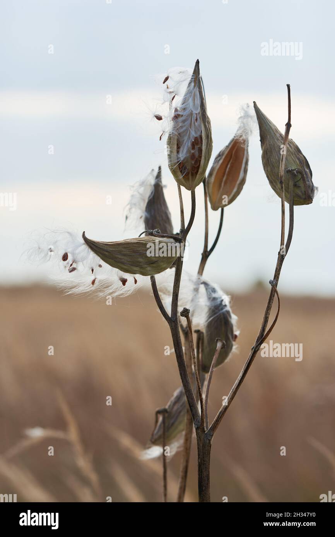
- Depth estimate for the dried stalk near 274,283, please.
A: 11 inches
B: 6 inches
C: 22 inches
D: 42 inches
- C
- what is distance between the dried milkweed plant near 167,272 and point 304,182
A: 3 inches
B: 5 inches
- B
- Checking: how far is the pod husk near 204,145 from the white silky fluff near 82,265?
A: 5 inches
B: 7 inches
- A
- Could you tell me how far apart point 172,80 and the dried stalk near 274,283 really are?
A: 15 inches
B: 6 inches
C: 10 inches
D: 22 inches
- B
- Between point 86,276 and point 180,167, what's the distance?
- 4 inches
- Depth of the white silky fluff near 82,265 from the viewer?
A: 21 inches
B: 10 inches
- A
